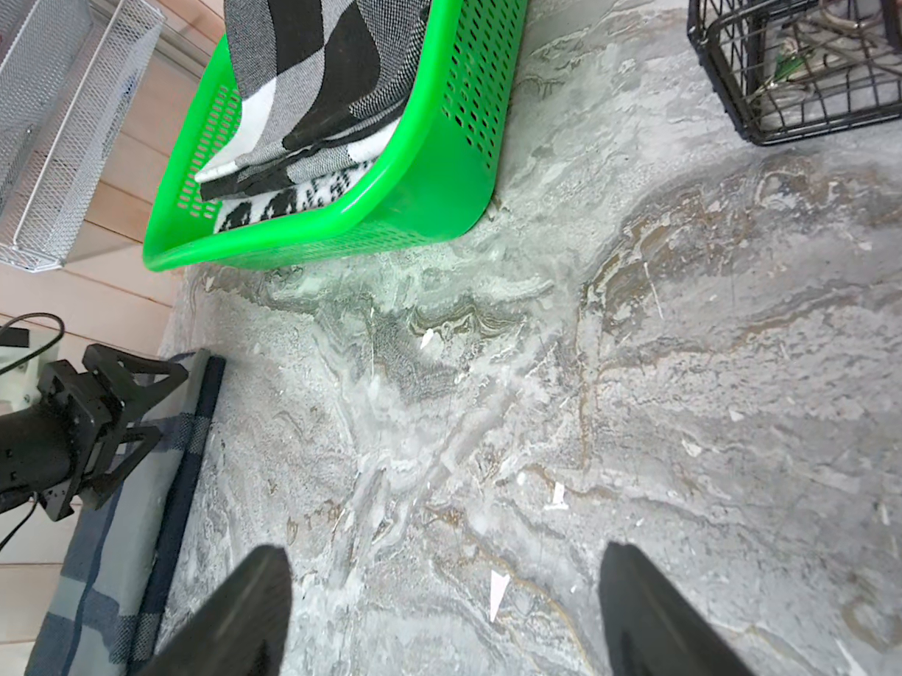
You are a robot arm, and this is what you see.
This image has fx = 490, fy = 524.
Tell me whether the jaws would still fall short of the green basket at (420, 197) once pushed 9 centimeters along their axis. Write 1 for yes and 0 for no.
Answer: 1
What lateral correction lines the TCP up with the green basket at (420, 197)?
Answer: That's 2.0 centimeters to the left.
